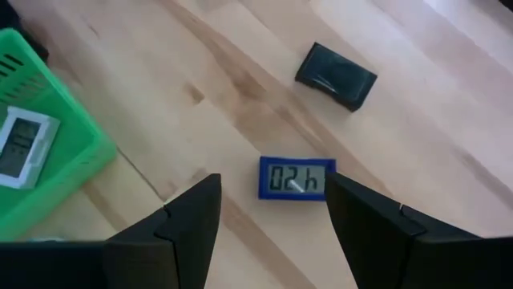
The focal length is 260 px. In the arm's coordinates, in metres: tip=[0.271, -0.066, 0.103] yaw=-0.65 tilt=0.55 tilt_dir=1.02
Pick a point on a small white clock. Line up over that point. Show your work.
Small white clock: at (29, 128)
Where the gripper would land: (275, 189)
Error right in the picture ≈ -0.203 m
Error up in the picture ≈ 0.048 m
Picture right, in the arm's axes = (cos(yaw), sin(yaw)) = (cos(-0.65), sin(-0.65)) = (0.796, -0.605)
Picture up, in the arm's axes = (-sin(yaw), cos(yaw)) = (0.605, 0.796)
Move = error right × picture right + error up × picture up = -0.203 × (0.796, -0.605) + 0.048 × (0.605, 0.796) = (-0.133, 0.161) m
Target = tip + move = (0.271, -0.066) + (-0.133, 0.161) = (0.138, 0.095) m
Length of the move = √((-0.133)² + 0.161²) = 0.209 m
Lined up before moving (within 0.02 m)? 0.209 ≥ 0.02, so no
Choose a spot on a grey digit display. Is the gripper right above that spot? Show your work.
Grey digit display: at (296, 179)
Where the gripper would land: (275, 189)
Error right in the picture ≈ 0.016 m
Error up in the picture ≈ 0.009 m
Picture right, in the arm's axes = (cos(yaw), sin(yaw)) = (cos(-0.65), sin(-0.65)) = (0.796, -0.605)
Picture up, in the arm's axes = (-sin(yaw), cos(yaw)) = (0.605, 0.796)
Move = error right × picture right + error up × picture up = 0.016 × (0.796, -0.605) + 0.009 × (0.605, 0.796) = (0.018, -0.003) m
Target = tip + move = (0.271, -0.066) + (0.018, -0.003) = (0.289, -0.069) m
Length of the move = √(0.018² + (-0.003)²) = 0.018 m
Lined up (within 0.02 m)? 0.018 < 0.02, so yes
